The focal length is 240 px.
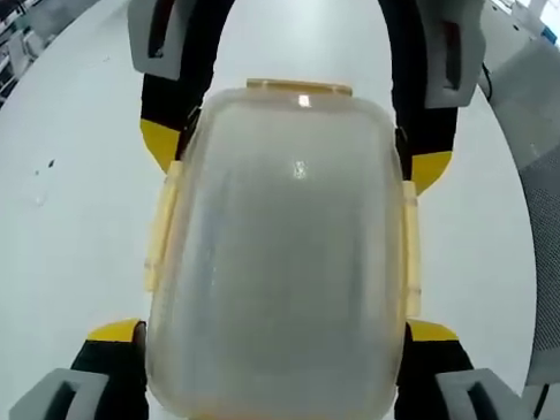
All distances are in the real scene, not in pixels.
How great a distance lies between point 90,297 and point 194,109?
7.05 inches

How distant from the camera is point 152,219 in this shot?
17.4 centimetres

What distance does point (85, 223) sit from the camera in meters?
0.173

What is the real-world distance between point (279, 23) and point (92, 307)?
0.400m

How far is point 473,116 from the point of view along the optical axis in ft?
0.706

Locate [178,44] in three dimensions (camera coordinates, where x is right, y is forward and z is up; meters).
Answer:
(-0.035, 0.065, 0.057)

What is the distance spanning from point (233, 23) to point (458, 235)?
0.385 metres

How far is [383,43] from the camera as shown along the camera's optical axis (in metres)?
0.260

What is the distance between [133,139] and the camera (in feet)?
0.666

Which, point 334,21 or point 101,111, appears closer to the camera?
point 101,111

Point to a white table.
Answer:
[60,230]

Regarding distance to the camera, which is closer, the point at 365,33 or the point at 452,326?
the point at 452,326

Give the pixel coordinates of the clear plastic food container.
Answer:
[281, 265]

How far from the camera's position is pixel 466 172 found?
0.610 feet

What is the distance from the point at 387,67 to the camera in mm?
237

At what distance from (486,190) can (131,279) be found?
329 mm

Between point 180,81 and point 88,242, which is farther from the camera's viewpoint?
point 88,242

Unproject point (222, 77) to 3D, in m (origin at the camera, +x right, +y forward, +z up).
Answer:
(-0.061, 0.228, 0.140)

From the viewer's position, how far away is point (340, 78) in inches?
8.87
